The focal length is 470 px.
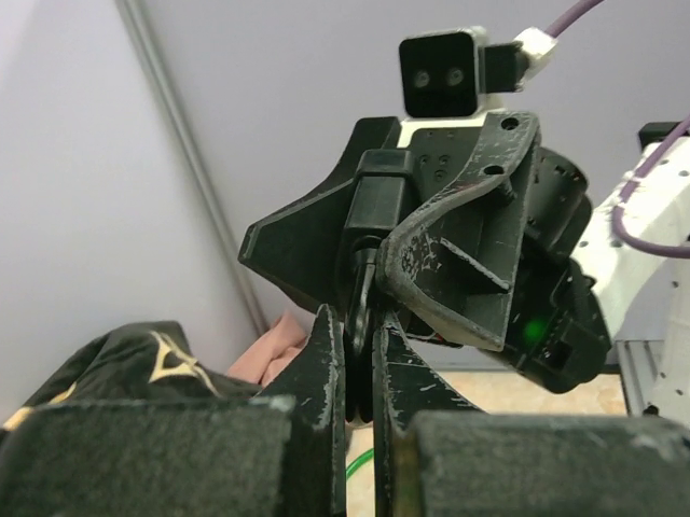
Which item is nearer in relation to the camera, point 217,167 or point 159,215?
point 159,215

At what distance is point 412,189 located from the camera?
152mm

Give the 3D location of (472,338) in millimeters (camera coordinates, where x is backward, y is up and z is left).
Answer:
(-148, -26, -41)

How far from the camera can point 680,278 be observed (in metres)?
0.42

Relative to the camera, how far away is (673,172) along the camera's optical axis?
0.32m

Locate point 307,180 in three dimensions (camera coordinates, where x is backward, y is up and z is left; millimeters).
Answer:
(-865, 144, 68)

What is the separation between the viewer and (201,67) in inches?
32.40

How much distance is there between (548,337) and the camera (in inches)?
10.41

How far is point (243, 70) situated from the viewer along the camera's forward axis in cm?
79.9

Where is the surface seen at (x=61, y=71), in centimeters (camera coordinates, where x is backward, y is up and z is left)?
(-68.8, 27.2, 41.1)

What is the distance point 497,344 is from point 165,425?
0.13 metres

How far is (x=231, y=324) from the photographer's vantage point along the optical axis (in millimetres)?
1029

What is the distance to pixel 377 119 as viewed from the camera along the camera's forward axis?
208mm

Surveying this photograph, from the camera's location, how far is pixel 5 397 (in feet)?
2.05

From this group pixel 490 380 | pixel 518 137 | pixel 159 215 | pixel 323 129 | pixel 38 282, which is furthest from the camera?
pixel 159 215

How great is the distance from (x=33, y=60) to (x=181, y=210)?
0.33 metres

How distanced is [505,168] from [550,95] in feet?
1.91

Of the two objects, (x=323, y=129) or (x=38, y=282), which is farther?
(x=323, y=129)

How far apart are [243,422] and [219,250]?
0.99 metres

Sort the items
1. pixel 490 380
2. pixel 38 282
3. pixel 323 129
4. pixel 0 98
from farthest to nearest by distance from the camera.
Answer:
1. pixel 323 129
2. pixel 490 380
3. pixel 38 282
4. pixel 0 98

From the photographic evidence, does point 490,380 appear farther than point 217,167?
No

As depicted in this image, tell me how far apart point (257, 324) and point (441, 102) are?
939 mm

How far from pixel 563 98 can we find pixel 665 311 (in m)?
0.40
